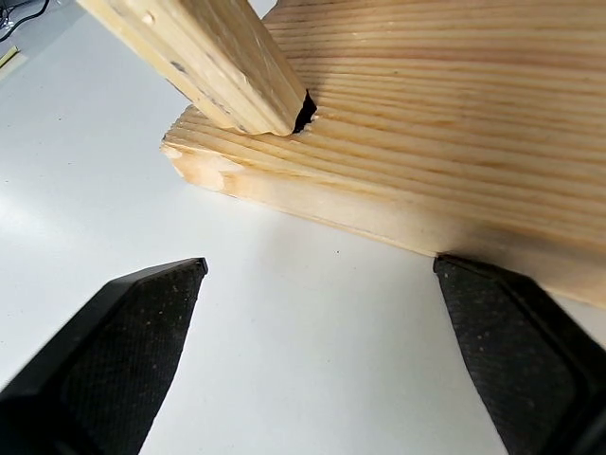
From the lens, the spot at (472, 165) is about 0.08 metres away.
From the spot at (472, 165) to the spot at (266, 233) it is 0.08 metres.
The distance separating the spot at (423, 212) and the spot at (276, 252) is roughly 0.06 metres.
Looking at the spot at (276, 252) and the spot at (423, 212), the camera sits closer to the spot at (423, 212).
